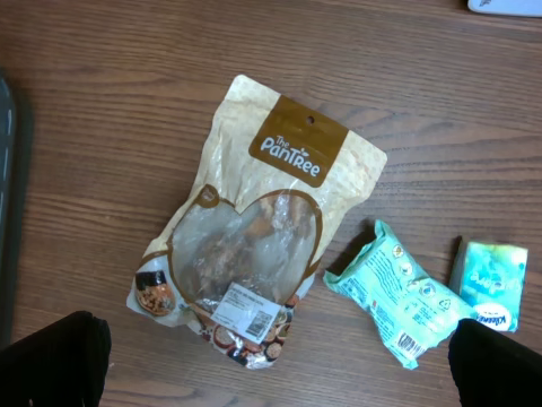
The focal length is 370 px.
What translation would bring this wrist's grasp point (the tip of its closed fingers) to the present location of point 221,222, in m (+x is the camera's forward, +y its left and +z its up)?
(0.222, 0.042, 0.018)

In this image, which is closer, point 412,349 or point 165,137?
point 412,349

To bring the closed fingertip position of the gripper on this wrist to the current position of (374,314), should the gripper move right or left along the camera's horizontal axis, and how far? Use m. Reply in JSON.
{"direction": "right", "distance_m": 0.085}

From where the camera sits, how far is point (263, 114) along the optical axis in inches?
12.59

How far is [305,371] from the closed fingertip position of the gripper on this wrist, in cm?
27.7

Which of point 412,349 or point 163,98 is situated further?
point 163,98

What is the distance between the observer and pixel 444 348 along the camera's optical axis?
0.34 m

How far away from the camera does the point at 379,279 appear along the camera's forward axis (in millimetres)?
298

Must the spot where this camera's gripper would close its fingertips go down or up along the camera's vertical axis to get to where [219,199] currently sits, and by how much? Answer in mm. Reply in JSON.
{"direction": "up", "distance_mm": 37}

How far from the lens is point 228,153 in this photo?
1.043 ft

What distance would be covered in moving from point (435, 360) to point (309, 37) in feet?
1.05

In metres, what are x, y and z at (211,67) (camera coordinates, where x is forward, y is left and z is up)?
(0.340, 0.055, 0.126)

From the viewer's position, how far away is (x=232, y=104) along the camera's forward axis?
1.070ft

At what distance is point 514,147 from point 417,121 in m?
0.09

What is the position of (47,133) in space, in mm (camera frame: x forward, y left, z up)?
(348, 212, 66)

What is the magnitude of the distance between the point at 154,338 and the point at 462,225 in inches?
12.05

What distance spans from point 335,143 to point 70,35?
0.27m

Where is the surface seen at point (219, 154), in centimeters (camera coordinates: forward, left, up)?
(32.2, 4.5, 4.3)

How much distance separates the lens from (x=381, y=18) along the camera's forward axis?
33.2 centimetres

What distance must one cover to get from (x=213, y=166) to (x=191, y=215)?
4.7 cm

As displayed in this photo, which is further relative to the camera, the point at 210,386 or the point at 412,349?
the point at 210,386

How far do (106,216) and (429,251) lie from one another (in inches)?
11.91

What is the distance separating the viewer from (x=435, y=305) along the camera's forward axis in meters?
0.31

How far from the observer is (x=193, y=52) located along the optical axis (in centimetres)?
34.0

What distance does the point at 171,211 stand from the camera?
344 mm
